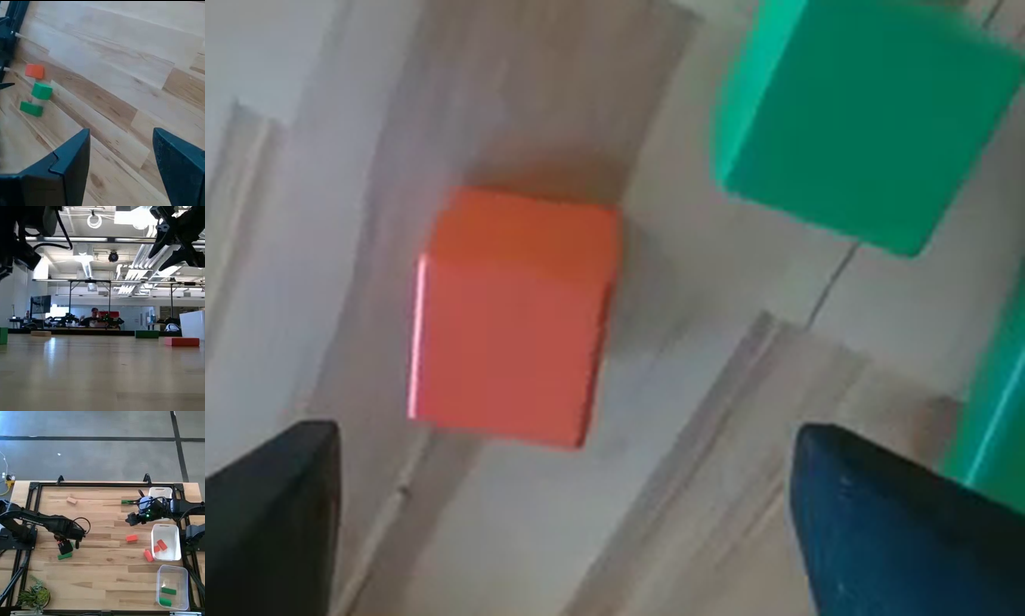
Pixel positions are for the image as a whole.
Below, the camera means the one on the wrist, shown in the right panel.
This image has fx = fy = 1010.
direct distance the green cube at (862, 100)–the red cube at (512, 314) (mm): 60
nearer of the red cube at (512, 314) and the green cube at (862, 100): green cube
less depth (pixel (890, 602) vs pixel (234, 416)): pixel (890, 602)
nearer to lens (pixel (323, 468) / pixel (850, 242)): pixel (323, 468)
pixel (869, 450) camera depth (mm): 102
